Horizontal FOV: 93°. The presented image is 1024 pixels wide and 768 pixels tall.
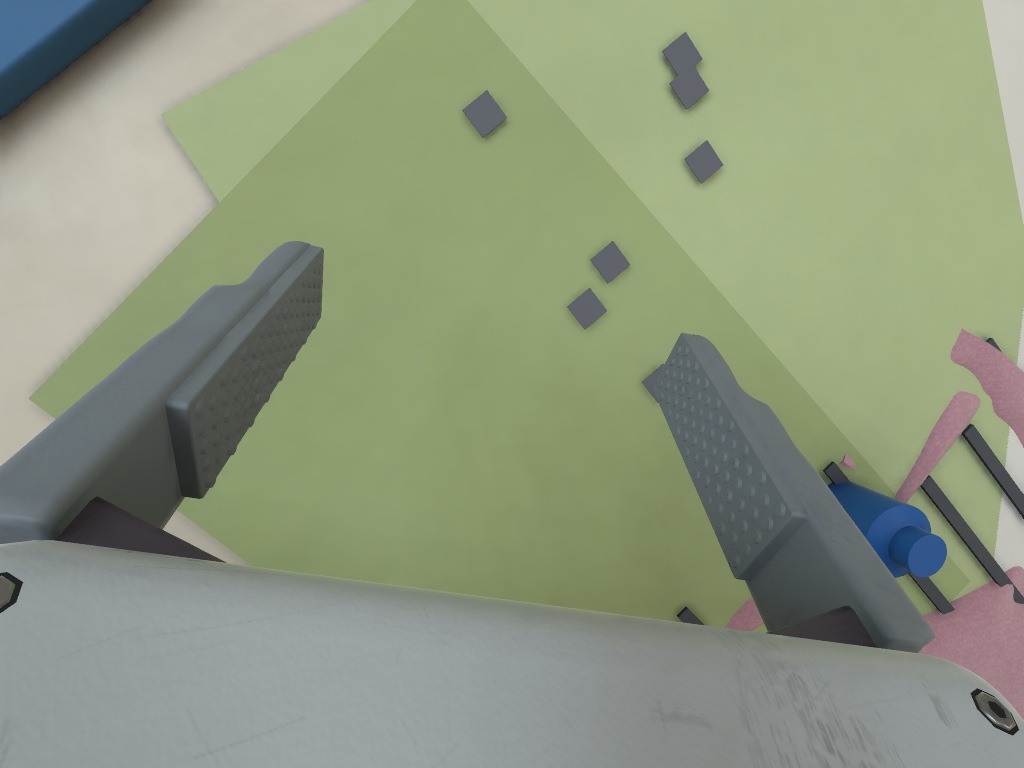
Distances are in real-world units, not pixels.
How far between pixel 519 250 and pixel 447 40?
10.4 cm

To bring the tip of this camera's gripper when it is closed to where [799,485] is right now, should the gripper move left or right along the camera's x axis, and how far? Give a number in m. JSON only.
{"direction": "right", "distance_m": 0.060}

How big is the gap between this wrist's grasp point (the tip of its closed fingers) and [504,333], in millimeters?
112

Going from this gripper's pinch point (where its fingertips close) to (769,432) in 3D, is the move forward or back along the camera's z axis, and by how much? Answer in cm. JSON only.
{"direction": "back", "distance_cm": 3.4}

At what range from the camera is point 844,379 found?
0.29 metres

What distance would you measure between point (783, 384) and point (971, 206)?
0.16 m

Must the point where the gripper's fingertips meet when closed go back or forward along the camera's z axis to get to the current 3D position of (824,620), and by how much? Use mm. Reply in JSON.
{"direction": "back", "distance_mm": 69}

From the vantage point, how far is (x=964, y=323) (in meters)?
0.30

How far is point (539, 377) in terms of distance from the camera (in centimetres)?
26.3

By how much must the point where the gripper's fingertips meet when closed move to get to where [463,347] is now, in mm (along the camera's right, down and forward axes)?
(-23, -2, 110)

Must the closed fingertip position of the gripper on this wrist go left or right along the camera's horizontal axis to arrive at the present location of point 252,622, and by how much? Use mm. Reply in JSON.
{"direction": "left", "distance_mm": 19}

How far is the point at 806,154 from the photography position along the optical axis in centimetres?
27.0

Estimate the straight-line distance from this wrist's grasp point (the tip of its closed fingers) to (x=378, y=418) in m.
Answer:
0.13

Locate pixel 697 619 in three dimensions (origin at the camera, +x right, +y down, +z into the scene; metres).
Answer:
(0.112, 0.142, 0.294)

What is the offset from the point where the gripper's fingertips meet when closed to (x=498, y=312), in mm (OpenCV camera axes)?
(-5, -20, 110)

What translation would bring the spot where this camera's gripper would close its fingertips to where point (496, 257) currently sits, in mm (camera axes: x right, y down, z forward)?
(-6, -48, 106)

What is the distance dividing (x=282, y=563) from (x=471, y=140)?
23.8 cm

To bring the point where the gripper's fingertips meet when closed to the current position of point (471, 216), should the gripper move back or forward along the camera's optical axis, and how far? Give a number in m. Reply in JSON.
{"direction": "forward", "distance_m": 0.102}

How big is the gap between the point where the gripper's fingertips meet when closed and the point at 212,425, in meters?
0.08

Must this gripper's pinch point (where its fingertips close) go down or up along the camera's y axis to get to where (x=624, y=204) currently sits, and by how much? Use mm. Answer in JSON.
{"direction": "up", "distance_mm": 78}
